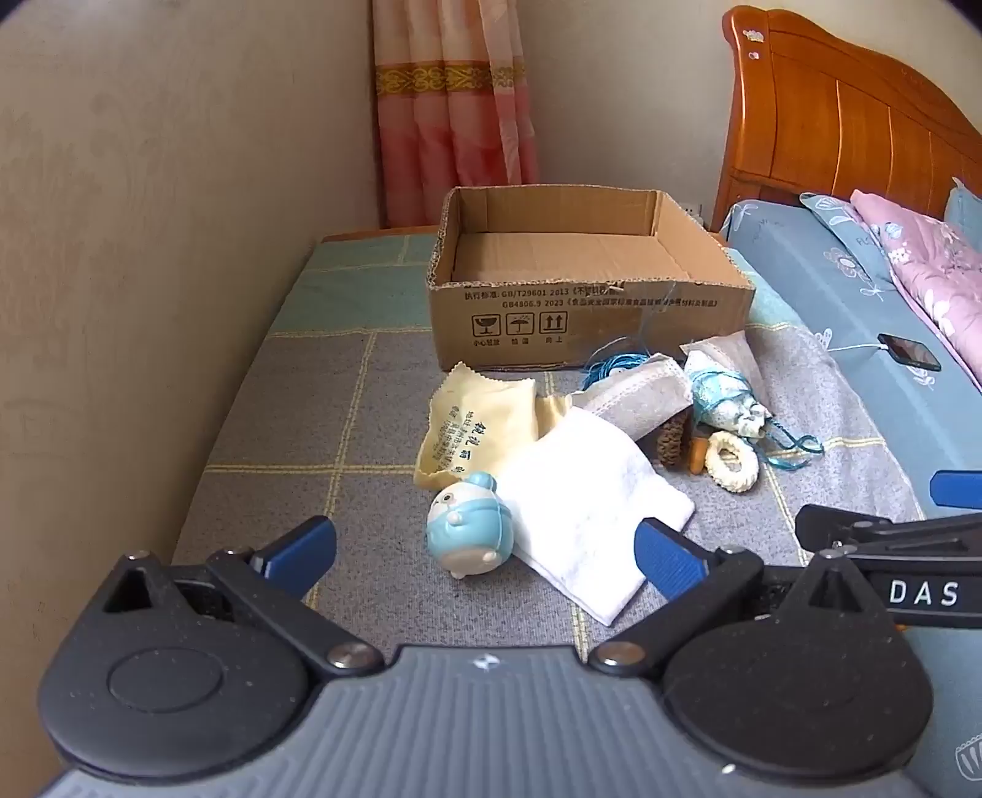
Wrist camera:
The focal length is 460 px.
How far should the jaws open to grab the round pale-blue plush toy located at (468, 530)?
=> approx. 0.046 m
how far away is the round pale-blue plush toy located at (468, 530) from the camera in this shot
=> approx. 0.214 m
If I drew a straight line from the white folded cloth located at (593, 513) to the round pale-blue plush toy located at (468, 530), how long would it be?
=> approx. 0.075 m
